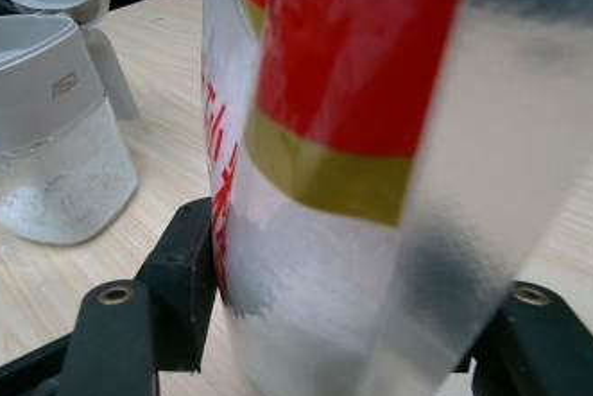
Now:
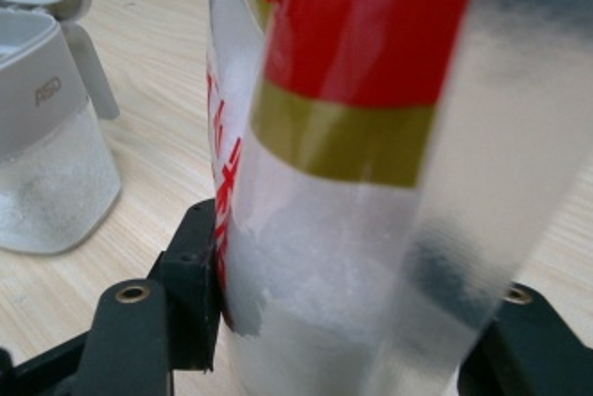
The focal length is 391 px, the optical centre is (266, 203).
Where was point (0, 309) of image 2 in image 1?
[20, 294]
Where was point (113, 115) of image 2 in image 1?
[132, 115]
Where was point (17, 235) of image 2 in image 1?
[37, 225]
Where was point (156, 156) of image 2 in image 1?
[174, 155]
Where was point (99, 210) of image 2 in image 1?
[115, 204]
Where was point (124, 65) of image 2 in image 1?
[148, 73]
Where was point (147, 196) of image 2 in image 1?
[163, 191]
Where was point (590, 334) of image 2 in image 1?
out of view
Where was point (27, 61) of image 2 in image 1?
[45, 57]
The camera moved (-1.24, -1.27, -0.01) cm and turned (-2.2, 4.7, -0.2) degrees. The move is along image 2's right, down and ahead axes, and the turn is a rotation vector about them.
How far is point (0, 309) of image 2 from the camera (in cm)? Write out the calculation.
In image 1: (20, 294)
Lens distortion: small
With the camera's turn undone = (20, 294) rotated by (2.2, -4.7, 0.2) degrees = (-25, 282)
Shift in y = 282 − 309 = -27 px
Pixels from centre = 282 − 203 = 79 px
Depth = (focal length × move down − pixels from centre × move ahead) / shift = (391 × (-1.27) − 79 × (-0.01)) / (-27) = (-496.57 − (-0.79)) / (-27) = -495.78 / (-27) = 18.4 cm
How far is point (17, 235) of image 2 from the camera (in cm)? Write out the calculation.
In image 1: (37, 225)
Lens distortion: small
With the camera's turn undone = (37, 225) rotated by (2.2, -4.7, 0.2) degrees = (-8, 210)
Shift in x = -8 − 17 = -25 px
Pixels from centre = -8 − 266 = -274 px
Depth = (focal length × move right − pixels from centre × move ahead) / shift = (391 × (-1.24) − (-274) × (-0.01)) / (-25) = (-484.84 − 2.74) / (-25) = -487.58 / (-25) = 19.5 cm
